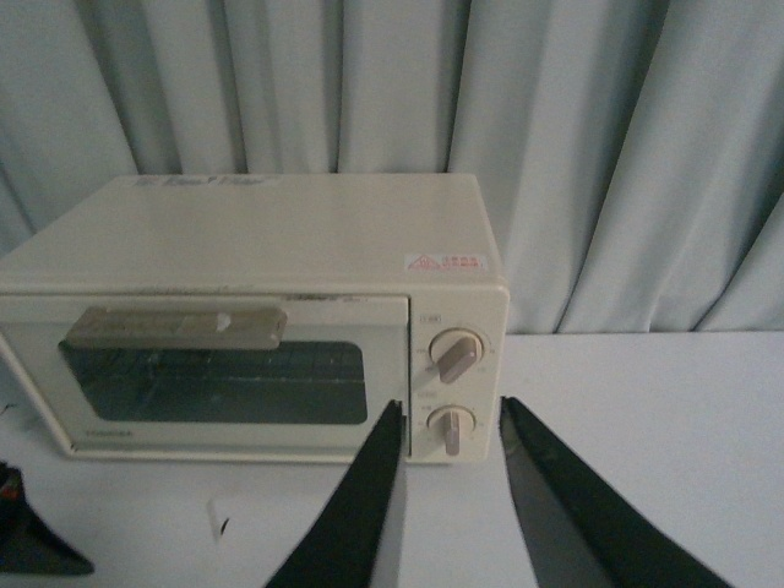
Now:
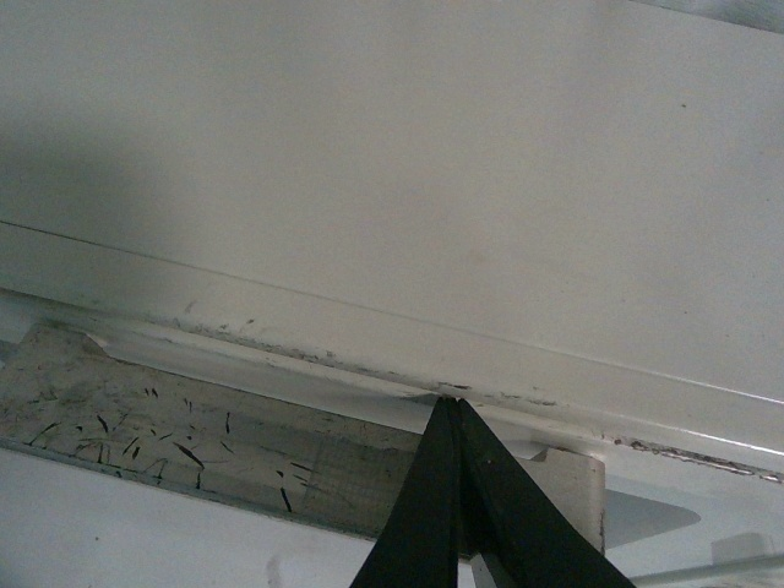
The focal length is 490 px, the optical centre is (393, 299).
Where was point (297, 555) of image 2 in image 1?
[224, 497]
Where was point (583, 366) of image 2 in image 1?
[267, 278]
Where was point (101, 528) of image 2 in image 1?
[100, 505]
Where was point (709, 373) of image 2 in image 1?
[310, 273]
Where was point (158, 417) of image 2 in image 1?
[132, 323]
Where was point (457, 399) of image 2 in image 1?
on the gripper
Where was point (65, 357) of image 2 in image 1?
[99, 314]
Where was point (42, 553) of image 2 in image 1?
[64, 522]
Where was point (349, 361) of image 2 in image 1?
[192, 289]
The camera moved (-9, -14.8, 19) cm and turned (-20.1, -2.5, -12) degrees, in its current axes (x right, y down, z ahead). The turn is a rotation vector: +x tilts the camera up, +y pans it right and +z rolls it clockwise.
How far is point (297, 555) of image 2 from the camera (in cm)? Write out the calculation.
Same point in image 1: (224, 497)
Lens distortion: small
Corrected for the turn = (224, 497) rotated by (20.1, 2.5, 12) degrees = (240, 282)
Disparity in y = 282 - 555 = -273 px
Pixels from centre = 282 - 299 = -17 px
Depth = (focal length · move down - pixels from centre · move ahead) / disparity = (490 · (-14.8) - (-17) · 19) / (-273) = (-7252 - (-323)) / (-273) = -6929 / (-273) = 25.4 cm
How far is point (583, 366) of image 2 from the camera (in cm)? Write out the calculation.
Same point in image 1: (267, 278)
Lens distortion: small
Corrected for the turn = (267, 278) rotated by (20.1, 2.5, 12) degrees = (306, 71)
Disparity in y = 71 - 366 = -295 px
Pixels from centre = 71 - 299 = -228 px
Depth = (focal length · move down - pixels from centre · move ahead) / disparity = (490 · (-14.8) - (-228) · 19) / (-295) = (-7252 - (-4332)) / (-295) = -2920 / (-295) = 9.9 cm
